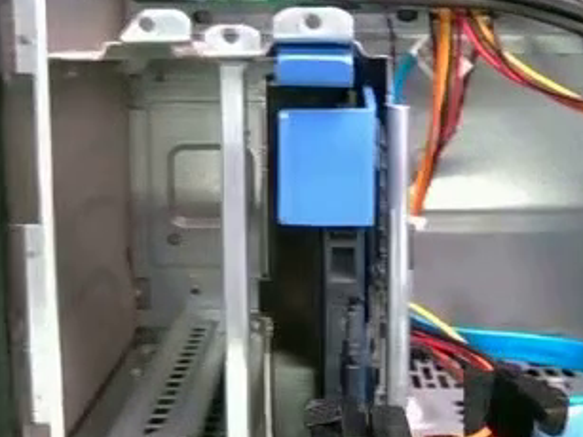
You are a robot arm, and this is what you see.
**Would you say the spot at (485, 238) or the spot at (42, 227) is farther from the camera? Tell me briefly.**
I think the spot at (485, 238).

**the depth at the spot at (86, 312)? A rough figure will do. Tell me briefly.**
Looks like 26 cm.

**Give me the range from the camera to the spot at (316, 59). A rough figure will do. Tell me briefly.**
Estimated at 16 cm.

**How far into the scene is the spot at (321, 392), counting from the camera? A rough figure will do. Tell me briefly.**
Approximately 18 cm.

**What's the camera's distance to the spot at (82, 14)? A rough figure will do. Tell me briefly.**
I'd estimate 26 cm.

